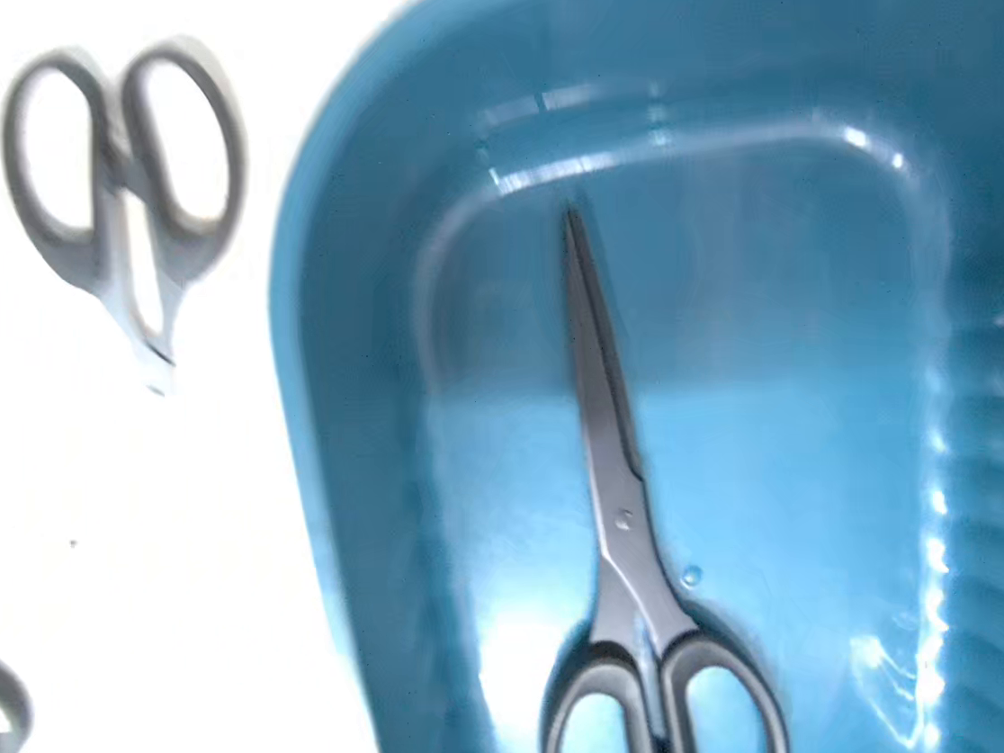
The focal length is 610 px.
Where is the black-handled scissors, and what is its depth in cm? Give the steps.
Location: (82, 251)
Edges: (24, 229), (240, 209)
Size in pixels = sqrt((240 - 24)^2 + (229 - 209)^2) = 217 px
Actual size: about 5.8 cm
Distance = focal length * actual size / size in pixels = 610 * 5.8 / 217 = 16.3 cm
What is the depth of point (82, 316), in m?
0.163
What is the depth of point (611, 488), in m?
0.163
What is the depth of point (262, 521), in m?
0.173
